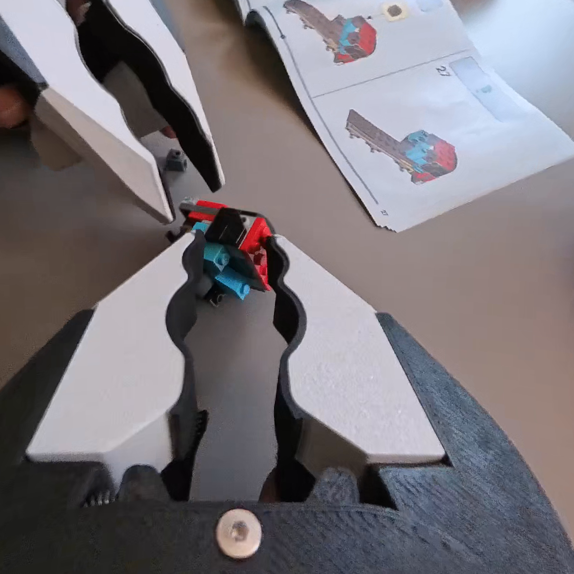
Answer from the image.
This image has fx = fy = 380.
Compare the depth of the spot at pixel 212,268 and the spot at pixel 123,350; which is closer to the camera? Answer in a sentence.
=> Out of the spot at pixel 212,268 and the spot at pixel 123,350, closest to the camera is the spot at pixel 123,350.
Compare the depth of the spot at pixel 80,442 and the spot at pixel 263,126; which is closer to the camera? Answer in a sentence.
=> Out of the spot at pixel 80,442 and the spot at pixel 263,126, closest to the camera is the spot at pixel 80,442.
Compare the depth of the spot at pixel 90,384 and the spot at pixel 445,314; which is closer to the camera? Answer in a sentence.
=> Out of the spot at pixel 90,384 and the spot at pixel 445,314, closest to the camera is the spot at pixel 90,384.
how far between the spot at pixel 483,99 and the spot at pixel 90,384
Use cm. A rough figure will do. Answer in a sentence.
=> The actual distance between the spot at pixel 483,99 and the spot at pixel 90,384 is close to 27 centimeters.
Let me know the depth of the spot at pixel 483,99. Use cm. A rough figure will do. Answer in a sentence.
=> The spot at pixel 483,99 is at a depth of 25 centimeters.
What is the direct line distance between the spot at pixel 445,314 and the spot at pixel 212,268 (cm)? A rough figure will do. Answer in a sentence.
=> distance from the spot at pixel 445,314 to the spot at pixel 212,268 is roughly 11 centimeters
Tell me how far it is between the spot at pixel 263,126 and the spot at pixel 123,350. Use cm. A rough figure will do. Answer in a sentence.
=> The real-world distance between the spot at pixel 263,126 and the spot at pixel 123,350 is approximately 19 centimeters.
